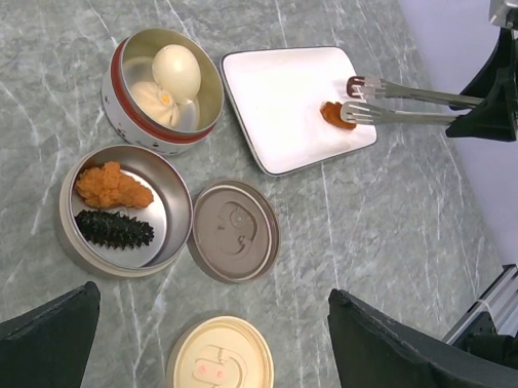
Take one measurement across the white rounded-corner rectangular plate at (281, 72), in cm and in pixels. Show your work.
Physical span: about 16.0 cm
Edge pixels: (281, 49), (318, 162)
Span in the image = sqrt((318 - 281)^2 + (162 - 49)^2) = 119 px
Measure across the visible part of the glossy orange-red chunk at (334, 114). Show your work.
Physical span: about 4.9 cm
Edge pixels: (326, 102), (345, 130)
Span in the image = sqrt((345 - 326)^2 + (130 - 102)^2) = 34 px
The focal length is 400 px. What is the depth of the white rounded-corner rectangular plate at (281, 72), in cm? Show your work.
Distance from the camera = focal length * physical span / span in the image = 400 * 16.0 / 119 = 53.8 cm
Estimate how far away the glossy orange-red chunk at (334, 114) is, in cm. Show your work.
Distance from the camera = focal length * physical span / span in the image = 400 * 4.9 / 34 = 57.6 cm
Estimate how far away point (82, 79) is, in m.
0.393
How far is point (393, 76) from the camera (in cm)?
71.5
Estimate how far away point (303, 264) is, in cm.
50.8
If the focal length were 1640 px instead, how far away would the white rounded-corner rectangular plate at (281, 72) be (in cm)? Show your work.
Distance from the camera = focal length * physical span / span in the image = 1640 * 16.0 / 119 = 220.5 cm
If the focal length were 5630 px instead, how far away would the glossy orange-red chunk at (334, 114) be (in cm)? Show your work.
Distance from the camera = focal length * physical span / span in the image = 5630 * 4.9 / 34 = 811.4 cm
